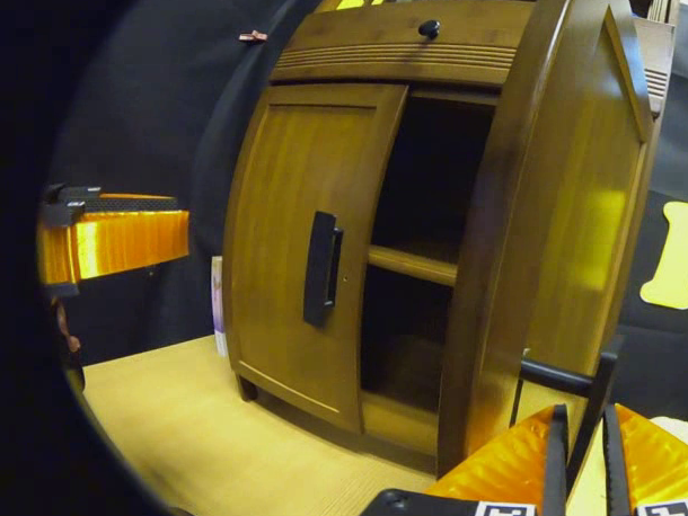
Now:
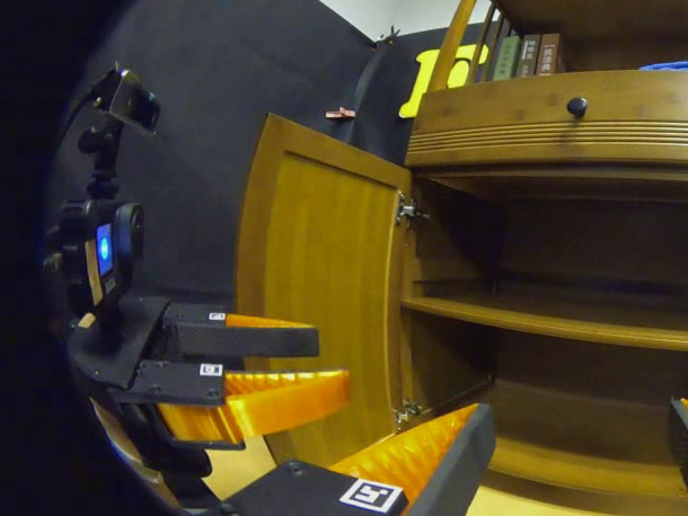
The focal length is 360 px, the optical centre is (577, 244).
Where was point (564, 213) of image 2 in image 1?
[427, 150]
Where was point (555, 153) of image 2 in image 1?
[396, 72]
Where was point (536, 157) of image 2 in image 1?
[378, 76]
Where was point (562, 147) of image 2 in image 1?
[404, 66]
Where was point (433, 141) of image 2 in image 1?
[297, 58]
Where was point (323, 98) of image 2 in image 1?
[243, 22]
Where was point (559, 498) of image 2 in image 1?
[382, 449]
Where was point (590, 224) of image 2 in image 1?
[450, 164]
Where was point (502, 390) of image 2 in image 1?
hidden
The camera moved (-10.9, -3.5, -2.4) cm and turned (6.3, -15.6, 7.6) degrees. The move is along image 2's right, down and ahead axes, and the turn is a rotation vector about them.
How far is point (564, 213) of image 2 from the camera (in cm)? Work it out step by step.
Same point in image 1: (427, 150)
Lens distortion: too large to triangulate
Estimated depth ≈ 79.8 cm
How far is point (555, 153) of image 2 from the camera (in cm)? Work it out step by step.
Same point in image 1: (396, 72)
Lens distortion: too large to triangulate
Estimated depth ≈ 43.4 cm
